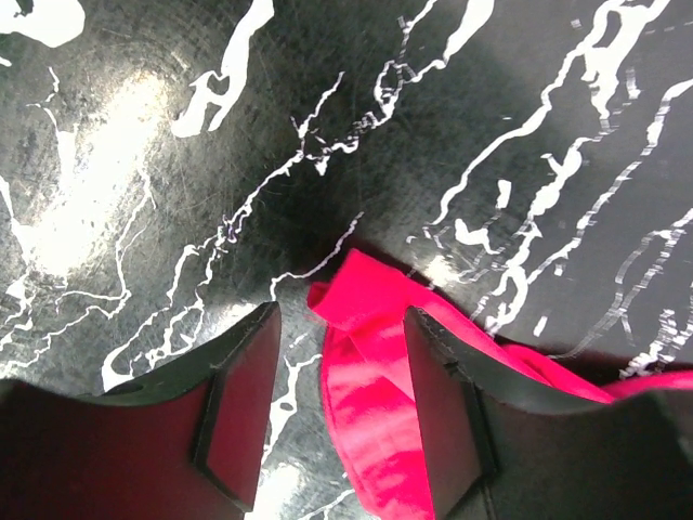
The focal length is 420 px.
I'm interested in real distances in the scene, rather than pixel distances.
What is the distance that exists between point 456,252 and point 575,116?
0.069m

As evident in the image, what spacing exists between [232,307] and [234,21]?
0.319 feet

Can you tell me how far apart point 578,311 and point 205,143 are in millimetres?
176

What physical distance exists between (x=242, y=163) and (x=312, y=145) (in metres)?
0.025

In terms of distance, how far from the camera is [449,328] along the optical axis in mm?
162

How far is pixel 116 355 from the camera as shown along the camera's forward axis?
0.524 ft

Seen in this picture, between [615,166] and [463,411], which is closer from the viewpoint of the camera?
[463,411]

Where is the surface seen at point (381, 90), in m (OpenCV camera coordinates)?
(0.011, -0.059, 0.144)

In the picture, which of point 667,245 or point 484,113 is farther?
point 667,245

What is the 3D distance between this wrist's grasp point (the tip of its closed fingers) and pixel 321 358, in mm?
36

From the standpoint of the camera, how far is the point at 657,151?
6.82 inches

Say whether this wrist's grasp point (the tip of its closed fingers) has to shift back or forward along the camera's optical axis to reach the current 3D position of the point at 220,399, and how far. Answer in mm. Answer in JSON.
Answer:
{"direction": "back", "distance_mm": 67}

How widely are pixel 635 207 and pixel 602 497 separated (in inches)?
6.98

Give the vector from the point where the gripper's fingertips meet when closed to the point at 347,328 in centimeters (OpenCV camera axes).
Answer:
(0.2, 0.5, 0.8)

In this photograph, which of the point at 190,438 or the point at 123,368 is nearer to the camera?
the point at 190,438

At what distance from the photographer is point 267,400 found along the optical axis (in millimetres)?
131

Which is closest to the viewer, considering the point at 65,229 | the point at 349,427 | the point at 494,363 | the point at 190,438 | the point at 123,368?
the point at 190,438

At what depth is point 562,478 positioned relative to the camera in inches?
1.95

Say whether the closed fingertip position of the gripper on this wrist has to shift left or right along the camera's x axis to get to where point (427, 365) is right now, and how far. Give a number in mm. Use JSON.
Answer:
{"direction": "right", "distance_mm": 23}

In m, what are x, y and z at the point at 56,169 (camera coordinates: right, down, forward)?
(-0.093, -0.030, 0.133)

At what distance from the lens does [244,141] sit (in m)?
0.141

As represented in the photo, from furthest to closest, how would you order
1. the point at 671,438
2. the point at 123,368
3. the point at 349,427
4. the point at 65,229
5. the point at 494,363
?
the point at 349,427 > the point at 123,368 > the point at 65,229 > the point at 494,363 > the point at 671,438

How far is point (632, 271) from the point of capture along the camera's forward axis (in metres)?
0.194

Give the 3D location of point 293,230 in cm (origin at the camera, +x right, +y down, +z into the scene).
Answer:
(-2.0, -1.2, 15.6)

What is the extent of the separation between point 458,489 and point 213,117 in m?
0.125

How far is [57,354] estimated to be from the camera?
0.508ft

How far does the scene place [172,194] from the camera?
0.143m
